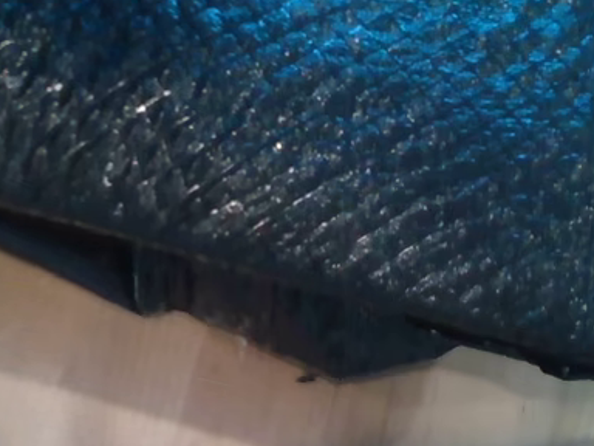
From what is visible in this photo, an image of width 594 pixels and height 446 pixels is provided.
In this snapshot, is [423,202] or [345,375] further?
[345,375]

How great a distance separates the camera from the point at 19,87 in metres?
0.25

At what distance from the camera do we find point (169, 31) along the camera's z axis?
26.1 cm

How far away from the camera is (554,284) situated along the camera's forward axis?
252 mm

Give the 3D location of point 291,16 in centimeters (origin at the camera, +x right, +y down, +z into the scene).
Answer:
(-0.2, -5.8, 26.9)

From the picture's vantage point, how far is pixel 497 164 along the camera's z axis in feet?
0.85

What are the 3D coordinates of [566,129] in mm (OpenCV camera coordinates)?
(74, -26, 269)

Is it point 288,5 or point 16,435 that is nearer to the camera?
point 288,5

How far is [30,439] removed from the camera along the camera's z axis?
0.30 meters

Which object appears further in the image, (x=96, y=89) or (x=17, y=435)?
(x=17, y=435)

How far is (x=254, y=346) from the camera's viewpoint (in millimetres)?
328

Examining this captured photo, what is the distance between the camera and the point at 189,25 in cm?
26.3

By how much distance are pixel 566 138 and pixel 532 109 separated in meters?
0.01

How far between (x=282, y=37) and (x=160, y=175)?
0.174ft

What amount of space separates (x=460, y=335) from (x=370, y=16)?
9.3 cm

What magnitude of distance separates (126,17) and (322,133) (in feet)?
0.21

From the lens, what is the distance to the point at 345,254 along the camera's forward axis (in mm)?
250

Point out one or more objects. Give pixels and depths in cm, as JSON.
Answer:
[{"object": "wooden table", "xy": [127, 439], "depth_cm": 31.0}]
